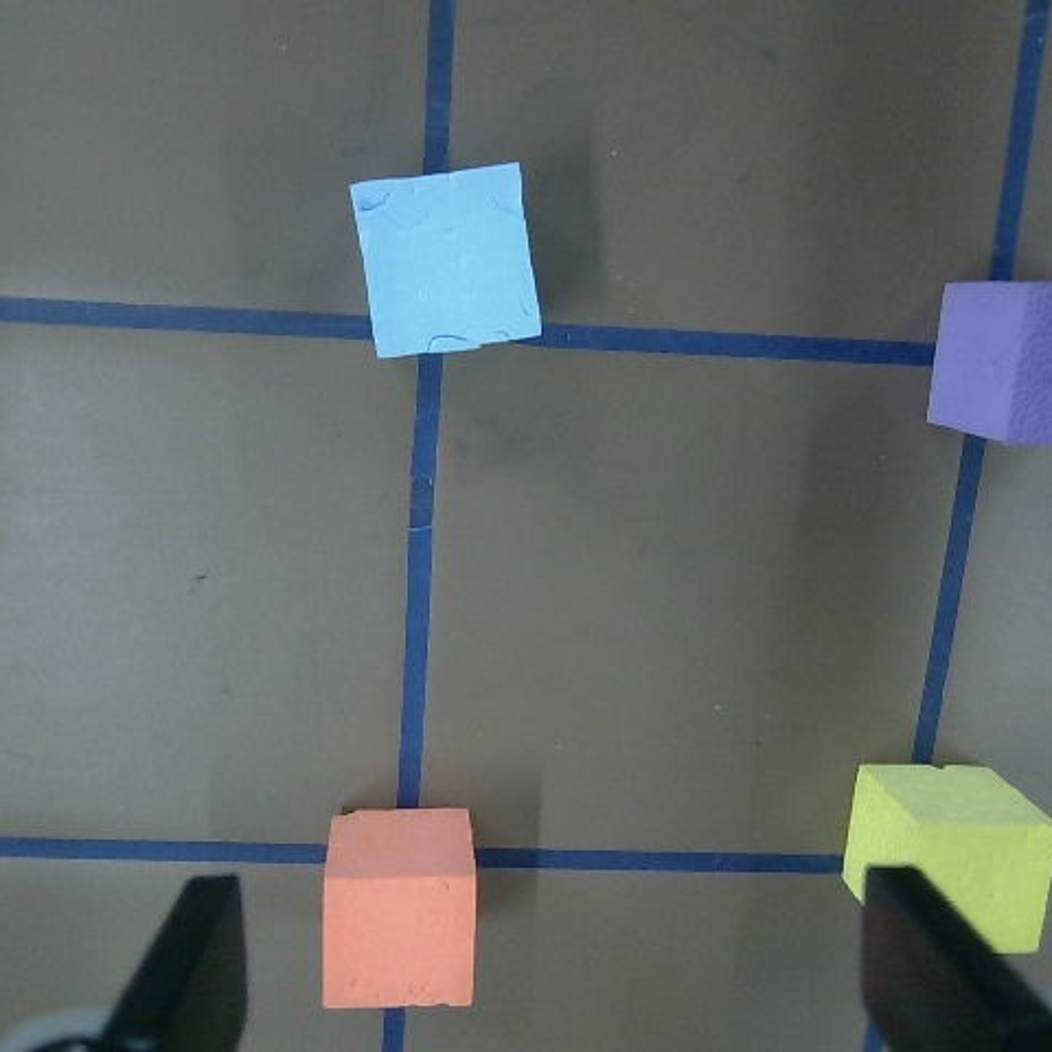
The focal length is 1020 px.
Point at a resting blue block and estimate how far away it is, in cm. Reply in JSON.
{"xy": [446, 242], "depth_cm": 35.2}
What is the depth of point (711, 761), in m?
0.465
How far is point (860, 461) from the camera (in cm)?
43.8
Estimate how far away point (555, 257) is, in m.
0.413
